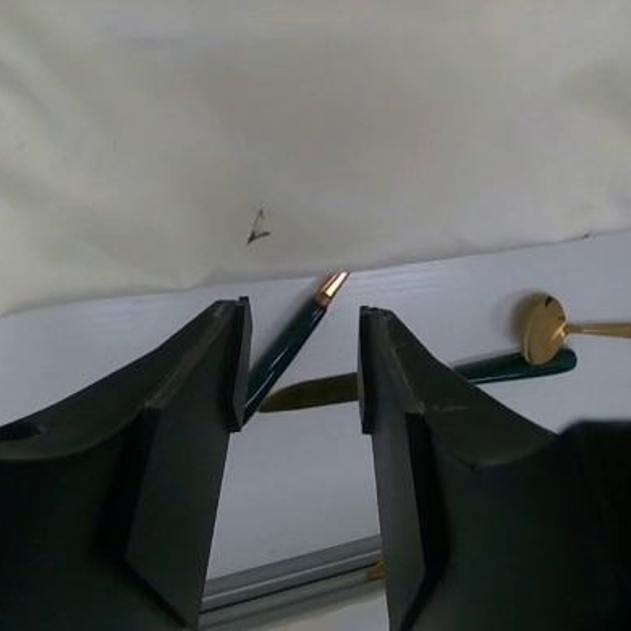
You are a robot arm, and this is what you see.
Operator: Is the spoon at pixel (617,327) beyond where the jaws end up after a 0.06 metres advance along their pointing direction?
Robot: Yes
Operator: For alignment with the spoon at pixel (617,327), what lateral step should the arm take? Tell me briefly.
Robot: Estimate: 0.188 metres to the right.
